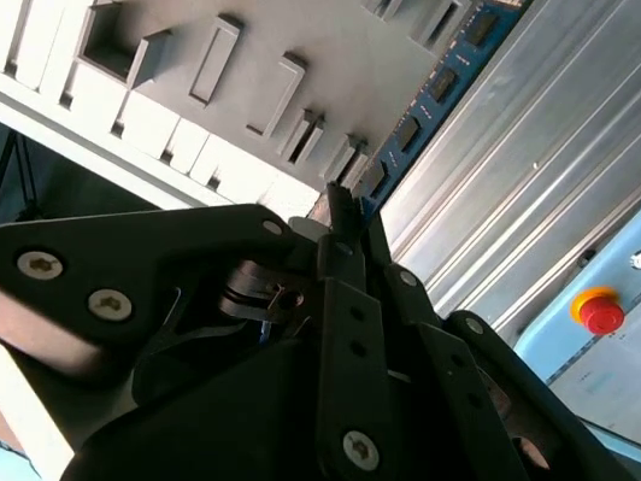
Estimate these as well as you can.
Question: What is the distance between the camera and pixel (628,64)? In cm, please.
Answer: Pixel (628,64) sits about 31.9 cm away.

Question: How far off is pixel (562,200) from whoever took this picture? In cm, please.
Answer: Approximately 36.9 cm.

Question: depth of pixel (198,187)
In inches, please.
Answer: It's roughly 14.6 in from the lens.

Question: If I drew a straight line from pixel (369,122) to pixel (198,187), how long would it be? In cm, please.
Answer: That's roughly 13.9 cm.

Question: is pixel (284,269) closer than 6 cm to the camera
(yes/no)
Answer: no

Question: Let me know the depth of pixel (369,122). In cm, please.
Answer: Roughly 33.7 cm.

